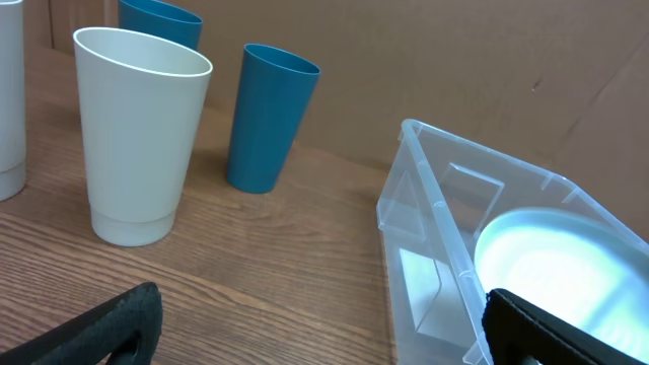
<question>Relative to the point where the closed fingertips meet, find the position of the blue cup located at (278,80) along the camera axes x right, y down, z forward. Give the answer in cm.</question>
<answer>(-4.8, -14.0, 24.4)</answer>
